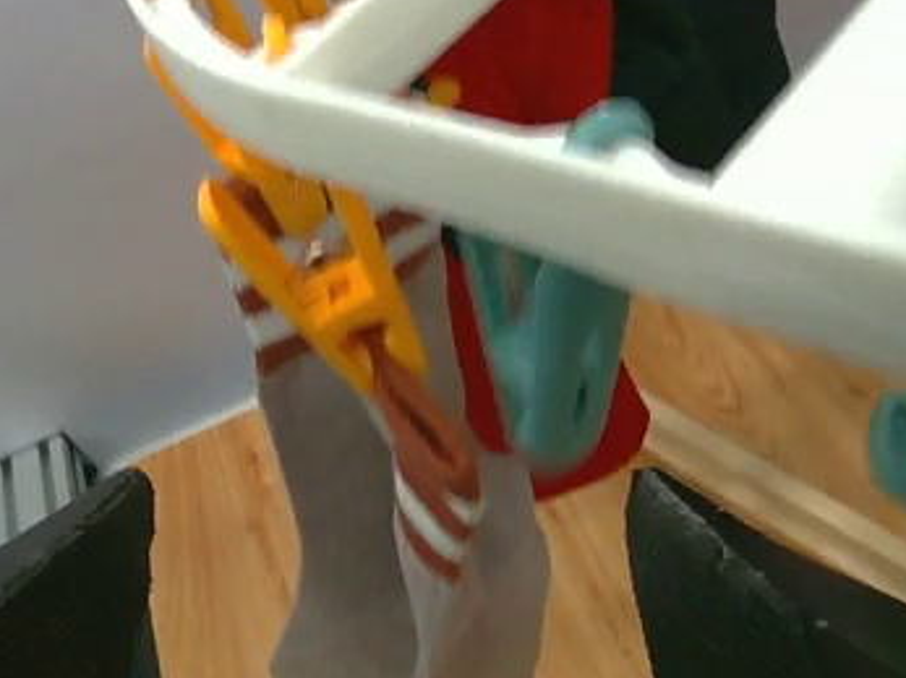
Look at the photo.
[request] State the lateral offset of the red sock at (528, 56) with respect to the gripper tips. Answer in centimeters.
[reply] 4.2 centimeters right
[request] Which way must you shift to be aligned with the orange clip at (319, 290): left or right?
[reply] left
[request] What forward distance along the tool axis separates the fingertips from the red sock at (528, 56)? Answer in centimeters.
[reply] 20.1 centimeters
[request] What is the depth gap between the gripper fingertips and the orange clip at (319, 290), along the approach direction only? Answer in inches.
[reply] 2.1 inches
